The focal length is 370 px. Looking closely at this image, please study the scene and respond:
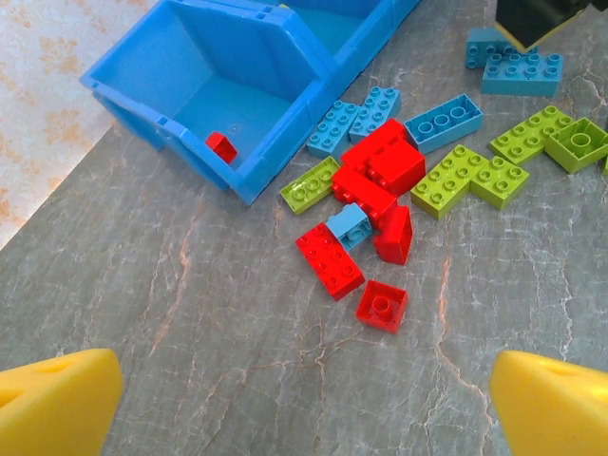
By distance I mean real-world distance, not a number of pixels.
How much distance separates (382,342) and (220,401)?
0.145 meters

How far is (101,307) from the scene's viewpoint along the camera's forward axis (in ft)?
1.323

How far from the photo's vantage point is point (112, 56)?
42.4 cm

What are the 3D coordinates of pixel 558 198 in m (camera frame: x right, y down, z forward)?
(0.212, -0.025, 0.303)

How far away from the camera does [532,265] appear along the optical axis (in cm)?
28.6

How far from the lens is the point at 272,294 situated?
0.346 metres

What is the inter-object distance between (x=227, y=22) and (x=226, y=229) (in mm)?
220

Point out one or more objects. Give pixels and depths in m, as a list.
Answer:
- bin [204,90]: 0.516 m
- red square brick [381,306]: 0.293 m

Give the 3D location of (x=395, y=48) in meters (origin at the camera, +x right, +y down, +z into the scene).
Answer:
(0.114, -0.213, 0.440)

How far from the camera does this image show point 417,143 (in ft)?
1.123

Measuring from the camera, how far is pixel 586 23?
0.372 m

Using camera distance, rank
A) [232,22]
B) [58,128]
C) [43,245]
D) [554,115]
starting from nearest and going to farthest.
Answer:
[554,115]
[232,22]
[43,245]
[58,128]

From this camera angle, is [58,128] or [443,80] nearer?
[443,80]

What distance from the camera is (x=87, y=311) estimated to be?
16.03 inches

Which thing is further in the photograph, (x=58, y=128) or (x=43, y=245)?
(x=58, y=128)

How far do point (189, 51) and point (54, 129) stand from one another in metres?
0.226

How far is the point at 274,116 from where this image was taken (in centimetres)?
44.9

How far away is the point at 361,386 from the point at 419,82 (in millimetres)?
316
